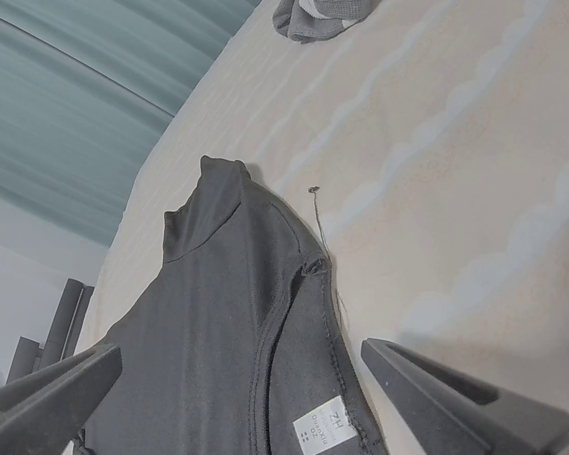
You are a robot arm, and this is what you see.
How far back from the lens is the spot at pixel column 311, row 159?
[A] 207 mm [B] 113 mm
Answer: A
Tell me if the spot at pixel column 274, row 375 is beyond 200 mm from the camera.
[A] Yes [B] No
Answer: B
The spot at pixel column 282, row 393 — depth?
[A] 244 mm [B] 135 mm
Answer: B
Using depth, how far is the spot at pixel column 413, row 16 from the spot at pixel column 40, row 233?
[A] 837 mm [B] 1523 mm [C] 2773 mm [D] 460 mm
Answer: C
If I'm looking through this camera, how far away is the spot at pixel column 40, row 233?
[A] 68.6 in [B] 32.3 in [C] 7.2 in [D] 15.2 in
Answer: A
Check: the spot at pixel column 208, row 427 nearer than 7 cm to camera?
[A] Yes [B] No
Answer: B
